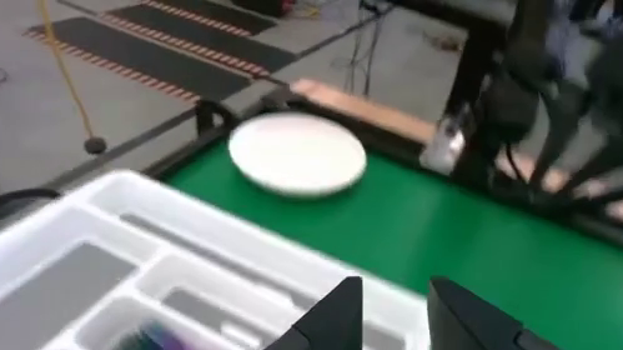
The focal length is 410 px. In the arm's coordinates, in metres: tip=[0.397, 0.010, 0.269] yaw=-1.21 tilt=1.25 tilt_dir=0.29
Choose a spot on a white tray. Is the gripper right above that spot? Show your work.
White tray: at (127, 256)
Going straight down, the gripper lands: below the image
Error right in the image ≈ -0.215 m
Error up in the image ≈ 0.237 m
Image right, in the arm's axes = (cos(yaw), sin(yaw)) = (cos(-1.21), sin(-1.21)) = (0.353, -0.936)
Image up, in the arm's axes = (-sin(yaw), cos(yaw)) = (0.936, 0.353)
Move = error right * image right + error up * image up = -0.215 * (0.353, -0.936) + 0.237 * (0.936, 0.353) = (0.146, 0.285) m
New position = tip + move = (0.397, 0.010) + (0.146, 0.285) = (0.543, 0.295) m
Length of the move = sqrt(0.146^2 + 0.285^2) = 0.320 m
Lined up (within 0.02 m)? 0.320 >= 0.02, so no
